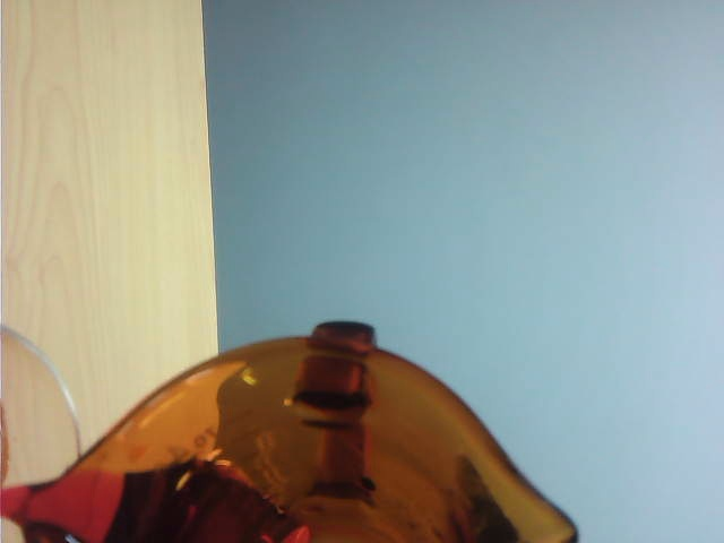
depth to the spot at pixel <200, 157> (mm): 521
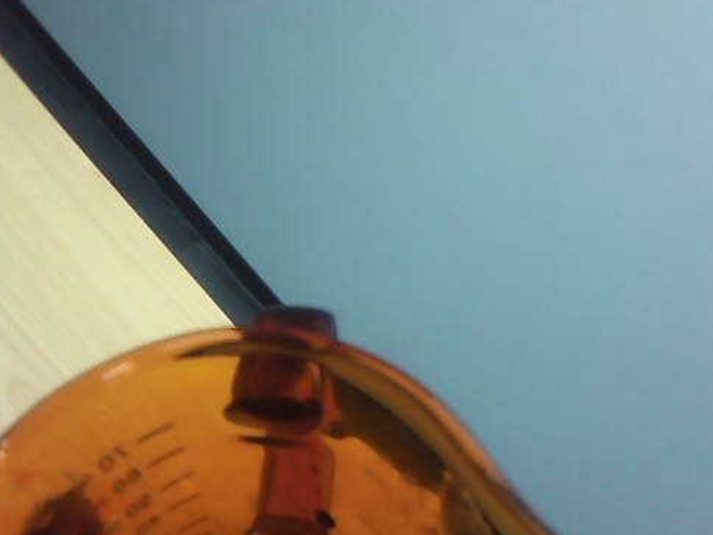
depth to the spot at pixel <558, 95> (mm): 1393
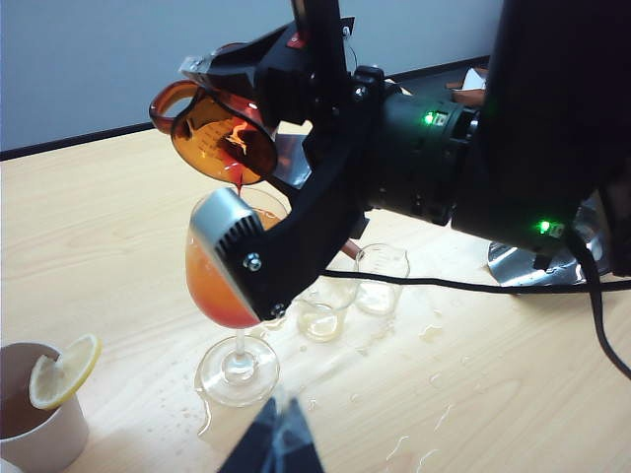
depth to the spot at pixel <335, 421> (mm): 411
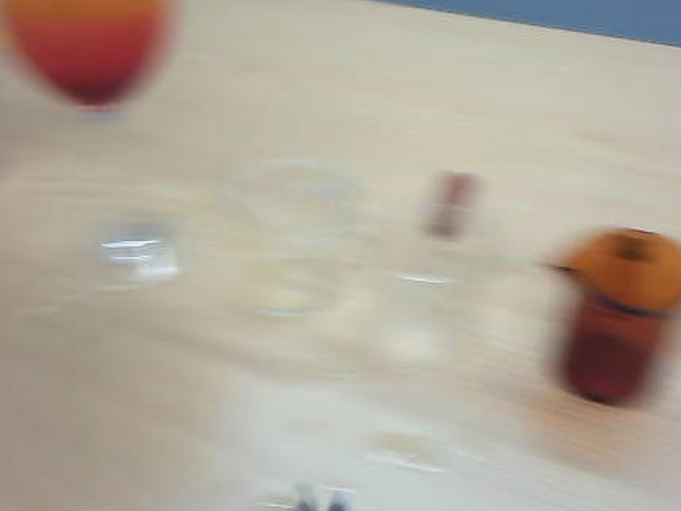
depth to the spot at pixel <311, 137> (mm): 519
